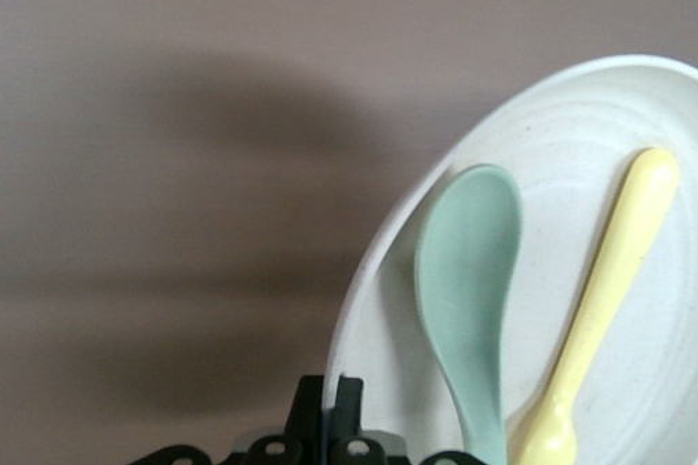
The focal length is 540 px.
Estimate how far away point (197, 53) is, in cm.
27.3
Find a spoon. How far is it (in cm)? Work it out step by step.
Location: (471, 233)
Opposite edges: (458, 414), (472, 167)
Apparent size = sqrt((472 - 458)^2 + (414 - 167)^2) = 247 px
True size: about 8.7 cm
Distance from the camera = focal length * true size / apparent size = 540 * 8.7 / 247 = 19.0 cm
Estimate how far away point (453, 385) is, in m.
0.188
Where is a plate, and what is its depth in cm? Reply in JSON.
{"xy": [664, 380], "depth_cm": 23.3}
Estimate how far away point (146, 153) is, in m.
0.275
